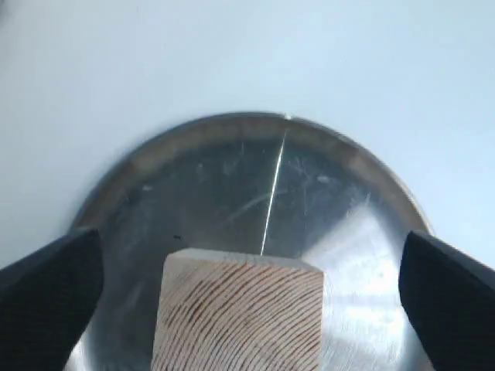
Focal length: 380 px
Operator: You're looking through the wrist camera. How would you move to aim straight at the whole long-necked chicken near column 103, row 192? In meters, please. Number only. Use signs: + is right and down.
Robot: Whole long-necked chicken not found.
Operator: Can you see the cube? True or false?
Robot: True.
Operator: Give a pixel on the plate, and its distance along the optical axis in meters.
Robot: column 233, row 171, 0.275m
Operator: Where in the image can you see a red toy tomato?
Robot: Not in view.
